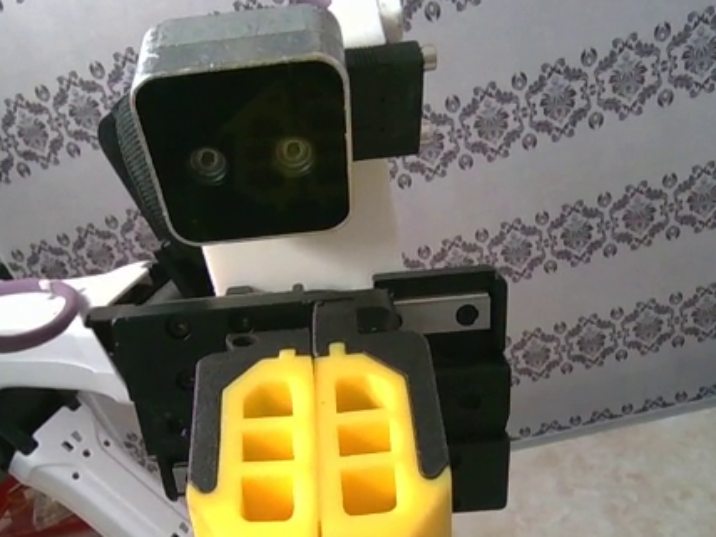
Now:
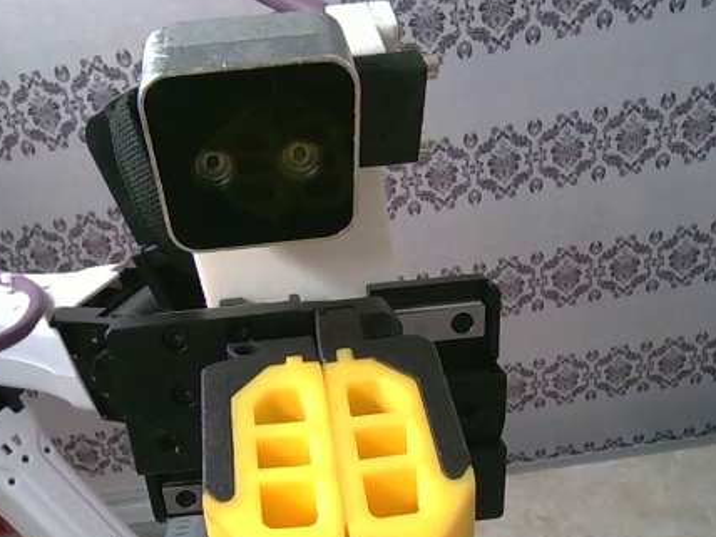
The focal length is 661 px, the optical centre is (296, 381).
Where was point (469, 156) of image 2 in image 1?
[519, 98]
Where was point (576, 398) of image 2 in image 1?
[662, 347]
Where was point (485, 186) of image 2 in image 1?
[540, 128]
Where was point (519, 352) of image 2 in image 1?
[594, 302]
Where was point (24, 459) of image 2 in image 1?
[85, 454]
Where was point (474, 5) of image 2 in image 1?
out of view
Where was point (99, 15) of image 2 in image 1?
[126, 6]
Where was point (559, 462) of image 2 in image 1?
[649, 416]
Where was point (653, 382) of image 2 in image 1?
out of view
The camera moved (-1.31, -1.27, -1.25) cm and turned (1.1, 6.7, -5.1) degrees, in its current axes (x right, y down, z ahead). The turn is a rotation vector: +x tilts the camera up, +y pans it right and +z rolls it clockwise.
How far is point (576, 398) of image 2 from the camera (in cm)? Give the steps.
Match in image 1: (662, 347)
Lens distortion: small
Corrected for the turn = (662, 347) rotated by (-1.1, -6.7, 5.1) degrees = (568, 389)
Disparity in y = 389 - 398 = -9 px, too small to triangulate
Estimated depth: about 78.4 cm
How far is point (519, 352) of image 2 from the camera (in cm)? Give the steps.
Match in image 1: (594, 302)
Lens distortion: small
Corrected for the turn = (594, 302) rotated by (-1.1, -6.7, 5.1) degrees = (510, 340)
Disparity in y = 340 - 352 = -12 px
Pixels from centre = 340 - 381 = -41 px
Depth = (focal length * move down - pixels from centre * move ahead) / disparity = (661 * (-1.27) - (-41) * (-1.25)) / (-12) = (-839.47 - 51.25) / (-12) = -890.72 / (-12) = 74.2 cm
